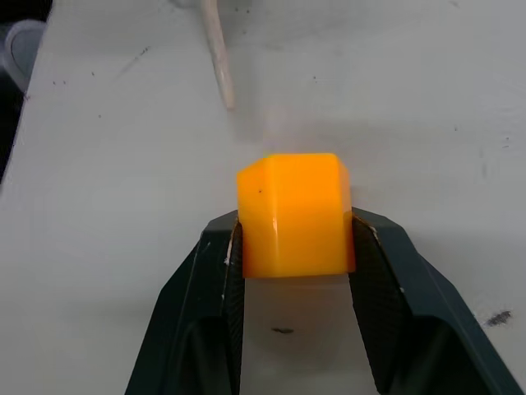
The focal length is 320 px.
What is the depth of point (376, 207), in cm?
10.1
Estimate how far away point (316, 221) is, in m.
0.08
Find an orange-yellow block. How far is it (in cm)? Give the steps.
Pixel: (292, 197)
Edge pixels: (291, 154), (298, 276)
Apparent size = sqrt((298 - 291)^2 + (276 - 154)^2) = 122 px
Actual size ≈ 2.9 cm
Distance = focal length * actual size / apparent size = 320 * 2.9 / 122 = 7.6 cm
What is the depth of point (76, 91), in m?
0.12
